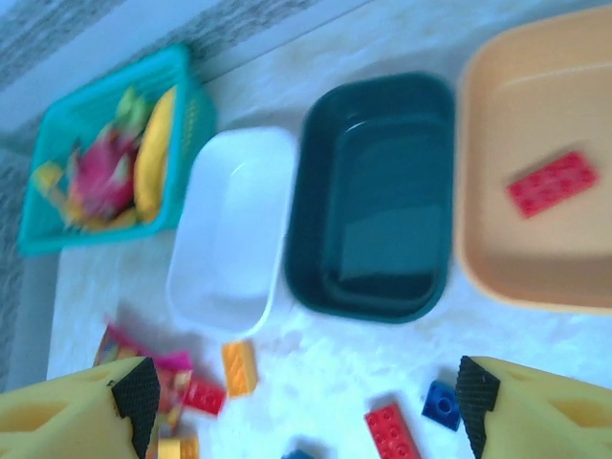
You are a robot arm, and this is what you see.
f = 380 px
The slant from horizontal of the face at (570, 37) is 82 degrees.
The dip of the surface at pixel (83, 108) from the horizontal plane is 77 degrees.
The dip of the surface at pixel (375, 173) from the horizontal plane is 1 degree.
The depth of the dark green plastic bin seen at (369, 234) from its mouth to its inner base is 62 millimetres.
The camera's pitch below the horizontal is 58 degrees.
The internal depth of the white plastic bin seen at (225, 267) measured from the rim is 64 millimetres.
